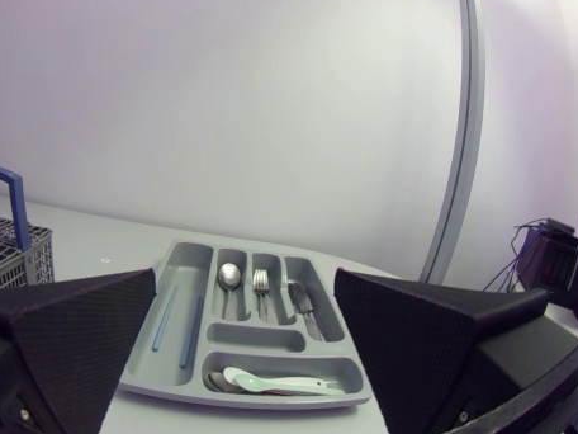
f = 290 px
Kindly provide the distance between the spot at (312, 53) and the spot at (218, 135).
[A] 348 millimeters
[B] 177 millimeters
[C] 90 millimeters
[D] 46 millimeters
[A] 348 millimeters
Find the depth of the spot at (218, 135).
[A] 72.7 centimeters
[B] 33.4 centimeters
[A] 72.7 centimeters
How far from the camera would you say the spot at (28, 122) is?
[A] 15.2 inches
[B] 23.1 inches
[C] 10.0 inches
[B] 23.1 inches
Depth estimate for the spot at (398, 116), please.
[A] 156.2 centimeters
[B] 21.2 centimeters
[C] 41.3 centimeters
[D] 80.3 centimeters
[D] 80.3 centimeters
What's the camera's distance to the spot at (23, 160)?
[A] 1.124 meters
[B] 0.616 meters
[B] 0.616 meters
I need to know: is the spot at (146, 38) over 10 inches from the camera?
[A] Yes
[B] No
[A] Yes
